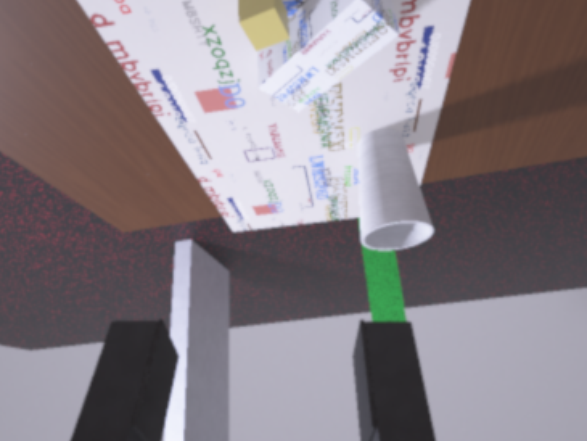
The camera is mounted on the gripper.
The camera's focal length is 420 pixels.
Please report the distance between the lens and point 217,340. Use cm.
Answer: 269.2
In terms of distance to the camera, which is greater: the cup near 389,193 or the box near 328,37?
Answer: cup
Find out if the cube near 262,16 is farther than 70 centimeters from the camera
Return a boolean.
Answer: false
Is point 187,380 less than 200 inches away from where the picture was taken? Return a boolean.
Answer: true
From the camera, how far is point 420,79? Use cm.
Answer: 36.6
